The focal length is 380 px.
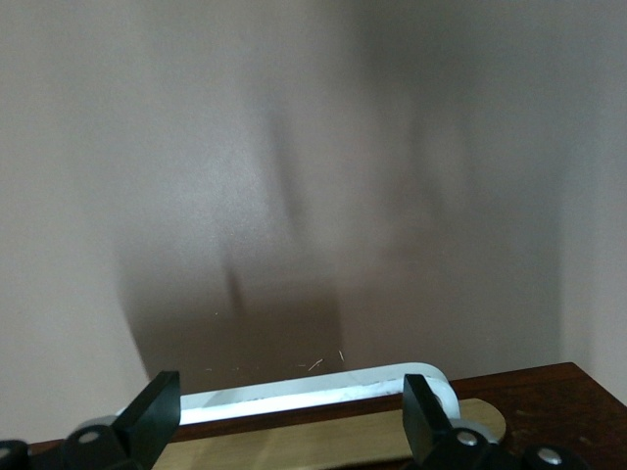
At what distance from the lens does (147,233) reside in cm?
29.6

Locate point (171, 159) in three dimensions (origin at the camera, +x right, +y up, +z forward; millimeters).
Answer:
(-107, 59, 280)

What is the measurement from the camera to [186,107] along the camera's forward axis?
27.0cm

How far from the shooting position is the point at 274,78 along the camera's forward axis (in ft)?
0.870

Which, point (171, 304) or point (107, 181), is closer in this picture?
point (107, 181)

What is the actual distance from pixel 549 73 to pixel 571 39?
0.081 ft

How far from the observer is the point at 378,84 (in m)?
0.267

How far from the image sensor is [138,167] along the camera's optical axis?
0.282 metres

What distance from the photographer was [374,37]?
10.17 inches

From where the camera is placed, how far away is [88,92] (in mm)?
267

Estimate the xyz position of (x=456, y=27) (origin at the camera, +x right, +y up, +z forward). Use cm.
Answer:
(9.5, 14.4, 25.7)

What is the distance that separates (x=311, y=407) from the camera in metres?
0.184

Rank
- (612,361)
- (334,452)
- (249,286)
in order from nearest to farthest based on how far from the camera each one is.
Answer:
(334,452) < (249,286) < (612,361)

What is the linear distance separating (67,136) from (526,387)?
1.115ft

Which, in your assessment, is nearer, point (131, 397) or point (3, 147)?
point (3, 147)

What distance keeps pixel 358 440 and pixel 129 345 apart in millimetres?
234

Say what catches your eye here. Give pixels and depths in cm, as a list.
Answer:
- handle [323, 390]: 17.1 cm

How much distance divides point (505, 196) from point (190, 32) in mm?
256
